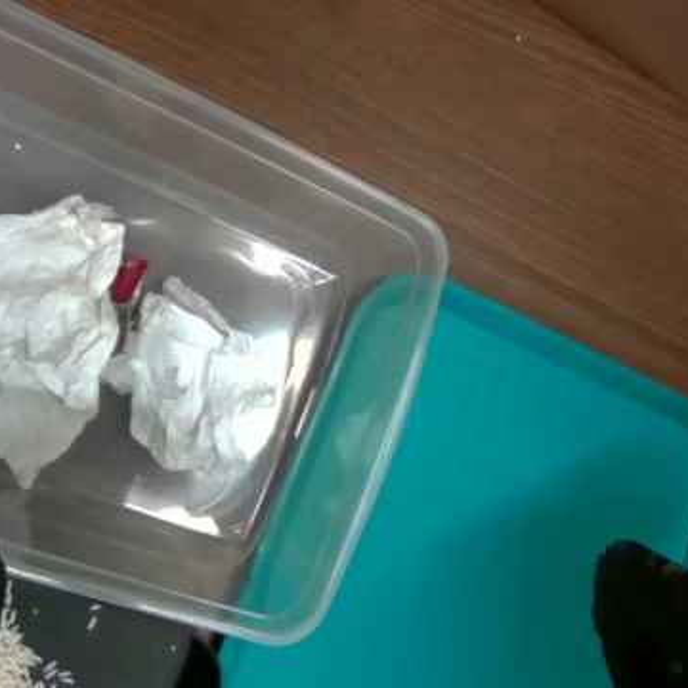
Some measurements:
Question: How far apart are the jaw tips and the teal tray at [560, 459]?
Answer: 351 mm

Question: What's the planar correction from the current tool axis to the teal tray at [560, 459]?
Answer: right by 168 mm, down by 171 mm

